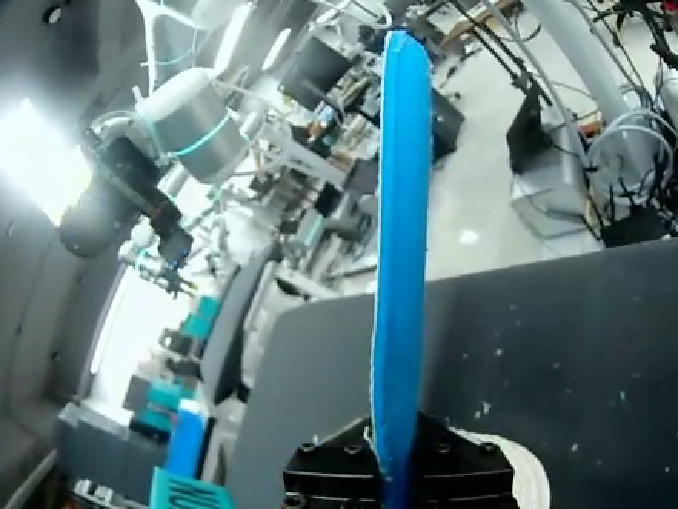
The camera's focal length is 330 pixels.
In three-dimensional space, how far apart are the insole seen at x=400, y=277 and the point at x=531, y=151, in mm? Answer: 1014 millimetres.
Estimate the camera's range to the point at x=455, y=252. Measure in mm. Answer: 1465 millimetres.
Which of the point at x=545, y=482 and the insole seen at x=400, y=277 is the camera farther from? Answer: The point at x=545, y=482.
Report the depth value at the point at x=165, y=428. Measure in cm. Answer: 142.0 centimetres.
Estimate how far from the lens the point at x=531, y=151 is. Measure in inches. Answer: 33.2 inches.
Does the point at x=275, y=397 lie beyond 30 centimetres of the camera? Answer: Yes.
